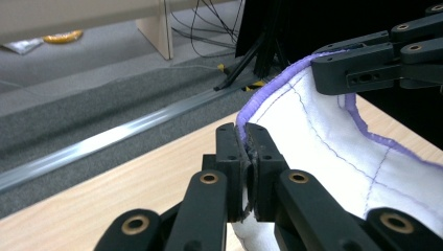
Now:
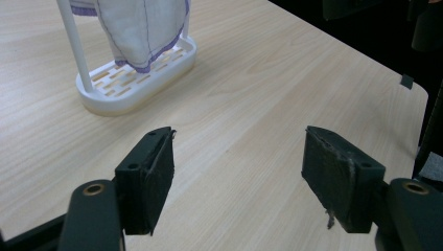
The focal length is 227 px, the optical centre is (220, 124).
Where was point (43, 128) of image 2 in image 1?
out of view
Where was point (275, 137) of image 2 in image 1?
out of view
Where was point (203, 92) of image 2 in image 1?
out of view
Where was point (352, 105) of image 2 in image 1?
out of view
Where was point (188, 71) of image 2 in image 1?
out of view
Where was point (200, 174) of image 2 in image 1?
out of view
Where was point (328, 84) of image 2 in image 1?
out of view
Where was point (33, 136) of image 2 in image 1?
out of view
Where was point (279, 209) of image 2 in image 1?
out of view
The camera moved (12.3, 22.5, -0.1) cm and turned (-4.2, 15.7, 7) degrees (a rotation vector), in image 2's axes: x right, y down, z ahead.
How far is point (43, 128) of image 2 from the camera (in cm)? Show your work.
In image 1: out of view, so can't triangulate
Depth ≈ 21.7 cm
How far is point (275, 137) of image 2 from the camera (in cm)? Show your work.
In image 1: out of view, so can't triangulate
Depth ≈ 27.6 cm
